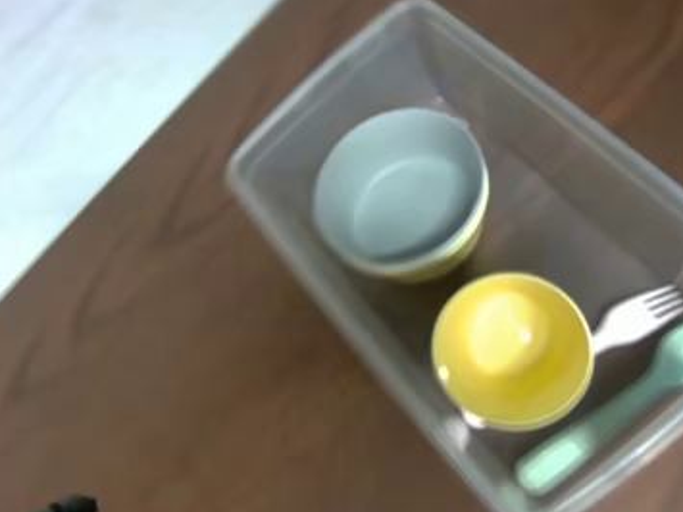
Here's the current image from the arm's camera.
Q1. Can you estimate how wide the yellow bowl actually is (millimetres)?
A1. 92

Q2. Quick check: width of the container (millimetres)?
A2. 199

Q3. Longest visible extent of the container (millimetres)?
A3. 345

